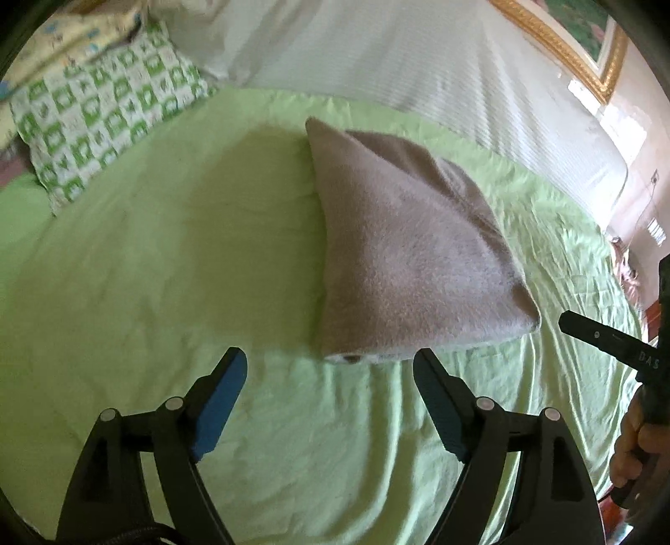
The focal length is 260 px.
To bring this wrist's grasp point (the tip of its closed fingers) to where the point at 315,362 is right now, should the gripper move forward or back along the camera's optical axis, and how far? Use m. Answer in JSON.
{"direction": "forward", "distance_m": 0.066}

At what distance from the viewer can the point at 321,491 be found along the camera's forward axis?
140 millimetres

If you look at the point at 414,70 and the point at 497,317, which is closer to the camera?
the point at 497,317

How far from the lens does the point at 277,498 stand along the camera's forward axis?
5.19 inches

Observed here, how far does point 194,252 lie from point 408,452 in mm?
261

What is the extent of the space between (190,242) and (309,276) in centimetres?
12.6

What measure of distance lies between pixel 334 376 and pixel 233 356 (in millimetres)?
112

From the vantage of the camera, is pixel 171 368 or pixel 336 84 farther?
pixel 336 84

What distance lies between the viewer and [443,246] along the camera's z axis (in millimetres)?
218

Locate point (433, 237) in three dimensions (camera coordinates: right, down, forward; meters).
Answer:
(0.091, -0.038, 0.218)

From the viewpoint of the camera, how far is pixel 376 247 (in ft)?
0.640

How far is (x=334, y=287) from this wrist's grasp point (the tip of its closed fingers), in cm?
7.0

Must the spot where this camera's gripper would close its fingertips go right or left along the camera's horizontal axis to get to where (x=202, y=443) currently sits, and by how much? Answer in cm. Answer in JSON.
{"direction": "left", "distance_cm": 4.2}

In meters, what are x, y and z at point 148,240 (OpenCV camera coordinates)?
(-0.195, -0.041, 0.221)

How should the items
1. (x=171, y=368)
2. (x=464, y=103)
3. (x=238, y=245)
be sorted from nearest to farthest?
(x=171, y=368) → (x=238, y=245) → (x=464, y=103)

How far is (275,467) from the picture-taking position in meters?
0.146

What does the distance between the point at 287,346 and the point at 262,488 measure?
11.6 cm

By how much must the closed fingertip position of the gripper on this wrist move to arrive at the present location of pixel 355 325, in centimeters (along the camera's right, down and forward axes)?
(1.6, -0.3, 4.5)

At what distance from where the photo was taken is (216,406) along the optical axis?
79 mm

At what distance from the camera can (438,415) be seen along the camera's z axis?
85mm

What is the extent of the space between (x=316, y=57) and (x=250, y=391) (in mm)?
482

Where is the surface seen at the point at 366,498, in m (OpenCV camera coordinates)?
(0.025, 0.164, 0.140)

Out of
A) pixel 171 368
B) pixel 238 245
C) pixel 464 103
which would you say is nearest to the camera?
pixel 171 368

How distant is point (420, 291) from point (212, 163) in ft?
0.966

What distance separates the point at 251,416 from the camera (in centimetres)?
16.4

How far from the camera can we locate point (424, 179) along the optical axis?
27.8 centimetres

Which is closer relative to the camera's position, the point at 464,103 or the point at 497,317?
the point at 497,317
